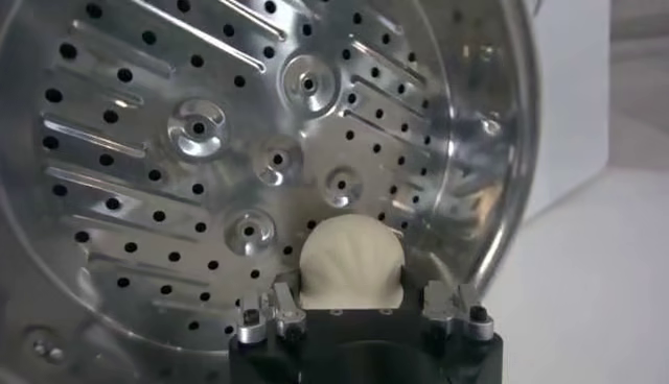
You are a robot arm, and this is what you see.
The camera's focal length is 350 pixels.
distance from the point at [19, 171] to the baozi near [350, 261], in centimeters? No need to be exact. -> That's roughly 19 cm.
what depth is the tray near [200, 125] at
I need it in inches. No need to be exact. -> 8 in from the camera.
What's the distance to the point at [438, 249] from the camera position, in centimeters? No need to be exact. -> Somewhere near 28 cm.
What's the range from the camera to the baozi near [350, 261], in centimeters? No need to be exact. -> That's 23 cm.
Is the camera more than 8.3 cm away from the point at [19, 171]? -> Yes
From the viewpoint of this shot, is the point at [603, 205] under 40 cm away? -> No
